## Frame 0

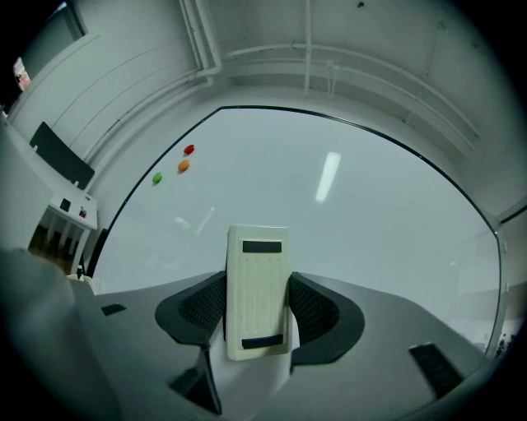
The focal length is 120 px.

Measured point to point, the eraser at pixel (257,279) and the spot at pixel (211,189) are 16.2 cm apart.
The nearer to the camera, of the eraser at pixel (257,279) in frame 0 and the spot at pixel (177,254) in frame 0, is the eraser at pixel (257,279) in frame 0.
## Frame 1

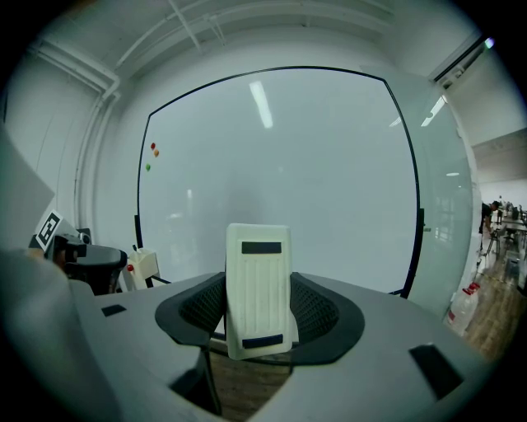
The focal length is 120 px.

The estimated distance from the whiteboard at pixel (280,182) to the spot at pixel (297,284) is 30.2 cm.
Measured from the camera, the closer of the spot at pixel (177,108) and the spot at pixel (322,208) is the spot at pixel (322,208).
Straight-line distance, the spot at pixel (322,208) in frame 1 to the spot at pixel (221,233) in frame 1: 31.5 cm.
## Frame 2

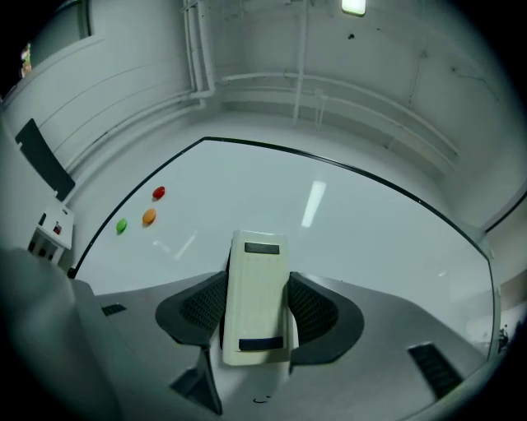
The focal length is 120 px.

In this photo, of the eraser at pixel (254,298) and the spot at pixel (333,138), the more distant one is the spot at pixel (333,138).
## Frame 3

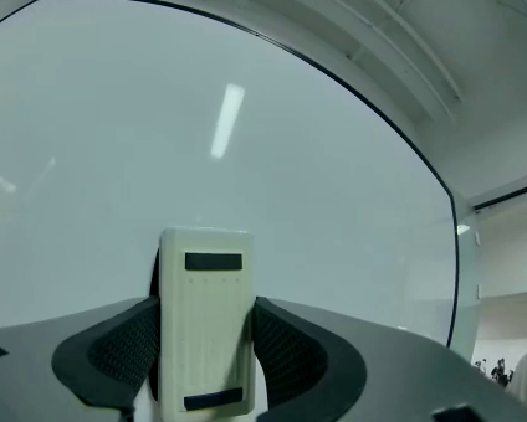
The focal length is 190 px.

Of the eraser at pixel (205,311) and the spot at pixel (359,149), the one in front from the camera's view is the eraser at pixel (205,311).
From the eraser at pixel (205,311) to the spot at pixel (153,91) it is 19.3 cm.
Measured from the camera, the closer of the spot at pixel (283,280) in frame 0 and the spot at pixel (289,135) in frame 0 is the spot at pixel (283,280) in frame 0.
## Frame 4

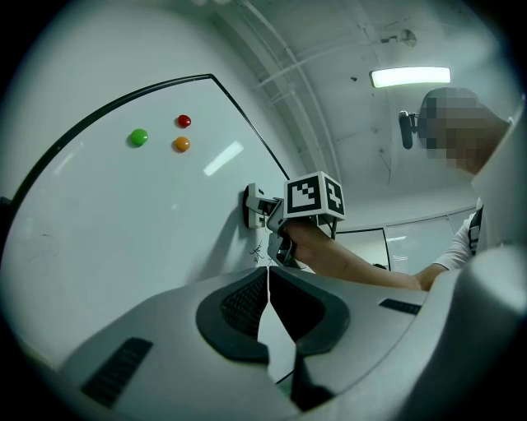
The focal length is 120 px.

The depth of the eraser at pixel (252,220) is 28.8 cm.
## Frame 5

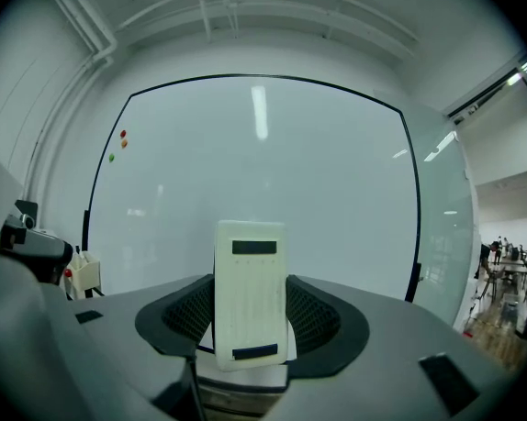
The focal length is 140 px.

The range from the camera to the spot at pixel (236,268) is 8.5 cm.
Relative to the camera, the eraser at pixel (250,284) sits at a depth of 8.4 cm.
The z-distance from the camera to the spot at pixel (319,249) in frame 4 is 17.5 cm.
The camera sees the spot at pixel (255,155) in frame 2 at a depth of 26.2 cm.
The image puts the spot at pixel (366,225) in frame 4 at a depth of 181.5 cm.
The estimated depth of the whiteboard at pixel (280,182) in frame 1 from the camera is 34.8 cm.
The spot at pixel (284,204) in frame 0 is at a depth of 16.2 cm.
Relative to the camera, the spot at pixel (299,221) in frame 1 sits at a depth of 34.2 cm.
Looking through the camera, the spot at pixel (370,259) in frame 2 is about 12.0 cm away.
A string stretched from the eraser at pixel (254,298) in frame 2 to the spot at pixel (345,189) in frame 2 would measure 21.0 cm.
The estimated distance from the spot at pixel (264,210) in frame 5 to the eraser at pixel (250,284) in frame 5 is 24.0 cm.
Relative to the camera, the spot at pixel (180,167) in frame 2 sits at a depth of 26.5 cm.
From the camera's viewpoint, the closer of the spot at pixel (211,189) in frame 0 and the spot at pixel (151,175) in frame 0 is the spot at pixel (211,189) in frame 0.
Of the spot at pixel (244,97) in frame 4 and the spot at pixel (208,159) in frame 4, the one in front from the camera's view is the spot at pixel (208,159) in frame 4.
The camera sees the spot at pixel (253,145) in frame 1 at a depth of 35.9 cm.
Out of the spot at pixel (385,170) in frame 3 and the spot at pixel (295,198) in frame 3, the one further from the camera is the spot at pixel (385,170) in frame 3.
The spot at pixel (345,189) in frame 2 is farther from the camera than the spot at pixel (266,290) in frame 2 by 10.3 cm.
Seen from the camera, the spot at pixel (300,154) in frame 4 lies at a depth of 219.9 cm.
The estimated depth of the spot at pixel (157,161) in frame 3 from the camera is 12.5 cm.
